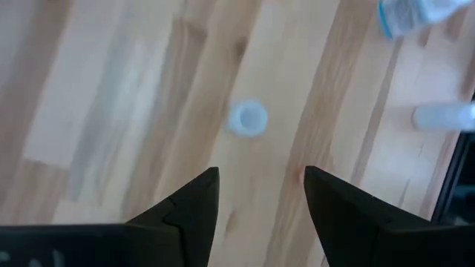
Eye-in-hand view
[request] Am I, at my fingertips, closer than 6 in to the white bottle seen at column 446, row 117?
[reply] no
